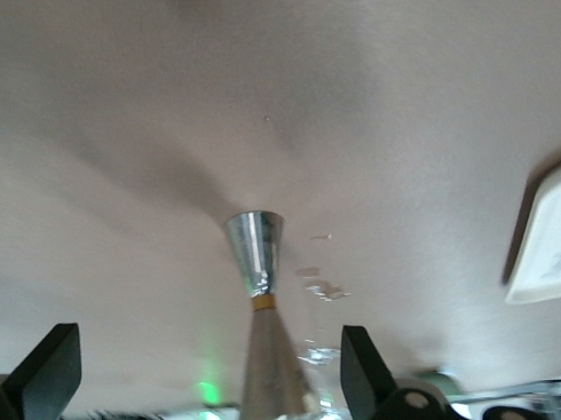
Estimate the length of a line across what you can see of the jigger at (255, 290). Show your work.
Actual size ≈ 11.4 cm
Edges: (241, 212), (279, 416)
Size in pixels = √((279 - 241)² + (416 - 212)²) = 208 px
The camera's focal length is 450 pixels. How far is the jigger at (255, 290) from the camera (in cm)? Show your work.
Distance from the camera = focal length × actual size / size in pixels = 450 × 11.4 / 208 = 24.7 cm
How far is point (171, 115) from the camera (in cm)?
19.1
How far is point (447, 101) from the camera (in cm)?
20.1
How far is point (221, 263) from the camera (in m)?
0.339
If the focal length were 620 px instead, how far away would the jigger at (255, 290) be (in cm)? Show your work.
Distance from the camera = focal length × actual size / size in pixels = 620 × 11.4 / 208 = 34.0 cm
